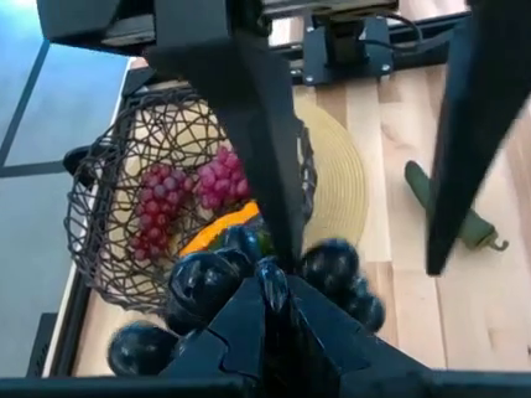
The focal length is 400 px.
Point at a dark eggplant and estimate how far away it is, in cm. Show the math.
Position in the image: (331, 259)
Endpoints: (310, 250), (353, 279)
Span in the image = √((353 − 310)² + (279 − 250)²) = 52 px
Actual span ≈ 1.6 cm
Depth = focal length × actual span ÷ span in the image = 400 × 1.6 ÷ 52 = 12.3 cm
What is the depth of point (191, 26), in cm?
10.4
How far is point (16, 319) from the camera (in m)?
1.614
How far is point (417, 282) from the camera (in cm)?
44.8
